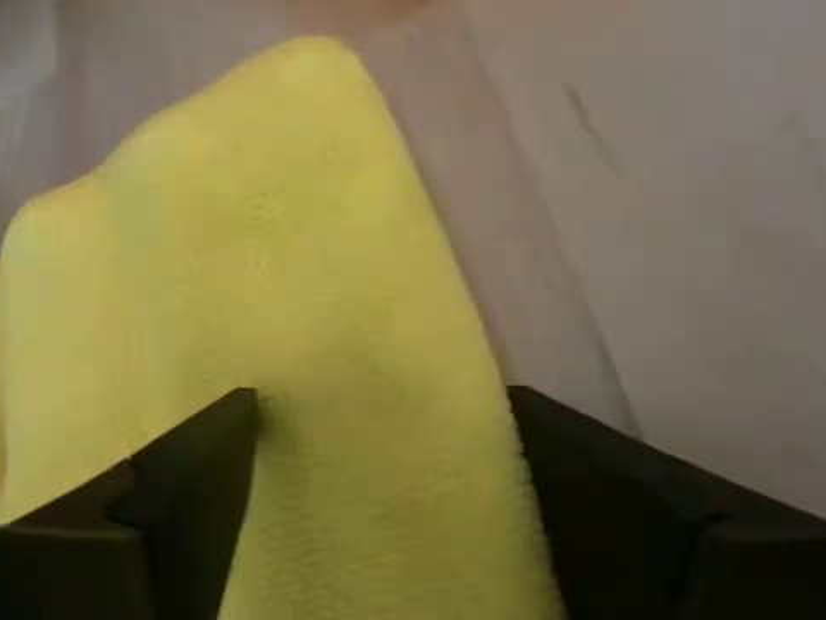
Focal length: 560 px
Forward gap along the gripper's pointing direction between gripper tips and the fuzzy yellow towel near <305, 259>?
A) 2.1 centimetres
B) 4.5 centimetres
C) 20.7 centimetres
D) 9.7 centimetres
A) 2.1 centimetres

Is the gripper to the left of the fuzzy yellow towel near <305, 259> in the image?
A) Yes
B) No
B) No

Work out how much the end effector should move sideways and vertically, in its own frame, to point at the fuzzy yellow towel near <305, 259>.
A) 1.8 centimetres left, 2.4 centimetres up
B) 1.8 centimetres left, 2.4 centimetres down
A) 1.8 centimetres left, 2.4 centimetres up

